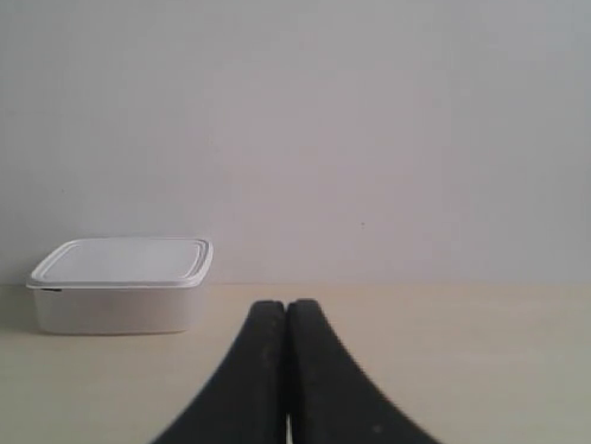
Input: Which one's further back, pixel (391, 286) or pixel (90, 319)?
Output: Pixel (391, 286)
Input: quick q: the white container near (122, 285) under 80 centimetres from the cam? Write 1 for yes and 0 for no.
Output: 1
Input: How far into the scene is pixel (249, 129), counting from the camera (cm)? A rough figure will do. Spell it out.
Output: Sixty-three centimetres
